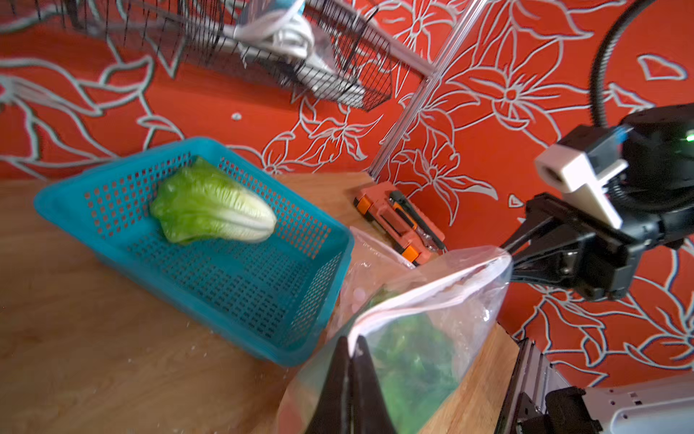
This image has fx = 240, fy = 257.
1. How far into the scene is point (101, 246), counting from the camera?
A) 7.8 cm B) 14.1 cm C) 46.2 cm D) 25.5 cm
D
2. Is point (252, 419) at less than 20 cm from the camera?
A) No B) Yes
A
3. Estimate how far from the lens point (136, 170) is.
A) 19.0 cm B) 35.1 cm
B
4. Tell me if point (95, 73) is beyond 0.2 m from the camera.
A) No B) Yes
B
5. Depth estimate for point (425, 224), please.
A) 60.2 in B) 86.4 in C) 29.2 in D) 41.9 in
C
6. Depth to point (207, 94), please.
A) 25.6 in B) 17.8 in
B
